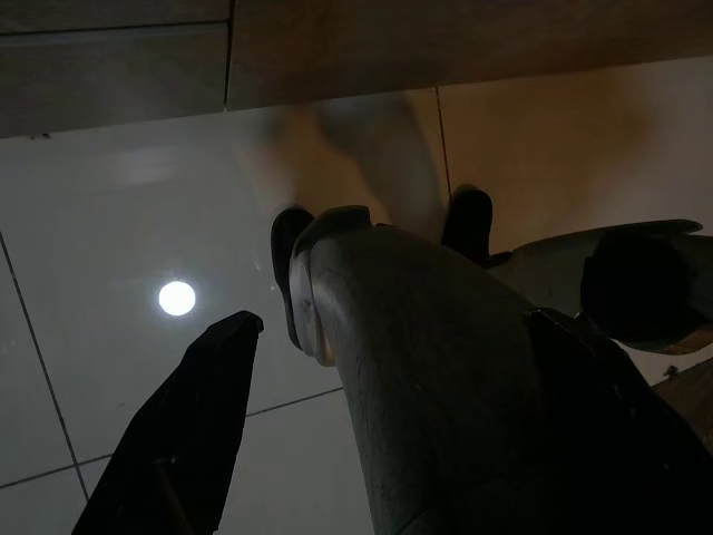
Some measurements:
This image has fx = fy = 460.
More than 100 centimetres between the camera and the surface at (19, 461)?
nope
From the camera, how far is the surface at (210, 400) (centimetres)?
8.3 centimetres
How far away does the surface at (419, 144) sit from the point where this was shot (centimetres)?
62.3 centimetres
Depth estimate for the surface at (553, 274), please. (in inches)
15.7 inches
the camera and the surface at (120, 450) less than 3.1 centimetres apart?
nope
